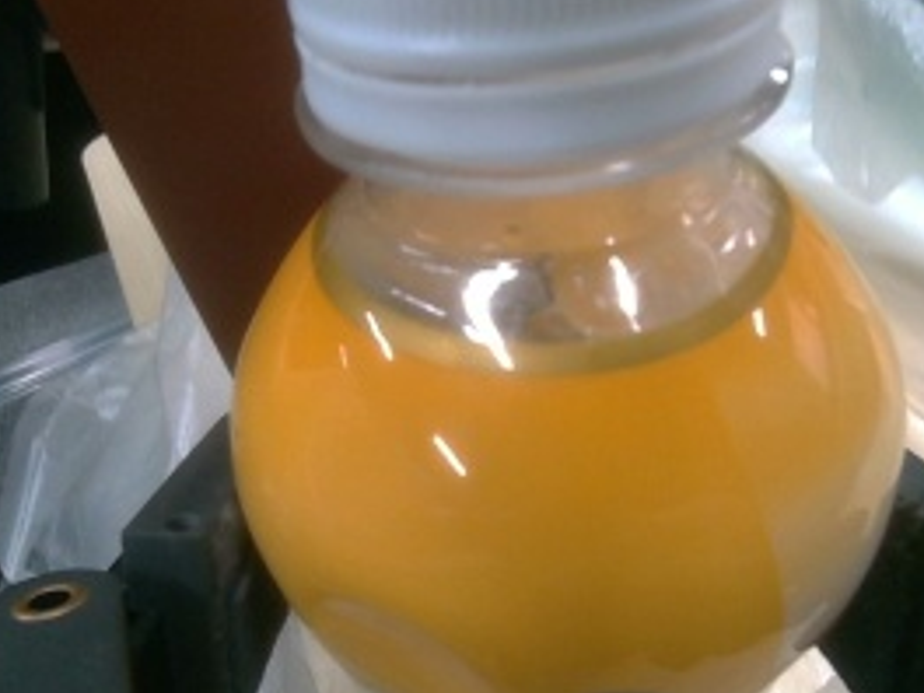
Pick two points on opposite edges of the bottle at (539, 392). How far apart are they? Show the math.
True span ≈ 6.2 cm
Edge pixels: (236, 392), (901, 392)
Span in pixels = 901 − 236 = 665 px
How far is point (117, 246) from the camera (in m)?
0.378
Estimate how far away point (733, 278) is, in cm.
6.1
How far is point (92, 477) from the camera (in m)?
0.197
